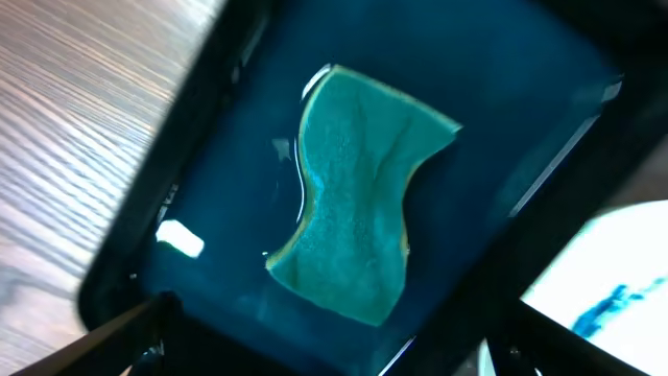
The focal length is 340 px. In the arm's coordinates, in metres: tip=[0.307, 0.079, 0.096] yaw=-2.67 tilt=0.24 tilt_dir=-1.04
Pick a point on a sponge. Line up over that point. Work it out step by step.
Sponge: pixel (372, 132)
Where the gripper would land: (334, 224)
Error right in the image ≈ 0.017 m
Error up in the image ≈ 0.046 m
Image right, in the arm's axes = (cos(yaw), sin(yaw)) = (cos(-2.67), sin(-2.67)) = (-0.891, -0.454)
Image up, in the arm's axes = (-sin(yaw), cos(yaw)) = (0.454, -0.891)
Move = error right × image right + error up × image up = 0.017 × (-0.891, -0.454) + 0.046 × (0.454, -0.891) = (0.006, -0.049) m
Goal = tip + move = (0.307, 0.079) + (0.006, -0.049) = (0.313, 0.030) m
Length of the move = √(0.006² + (-0.049)²) = 0.049 m
Lined up to begin with (within 0.02 m)? 0.049 ≥ 0.02, so no
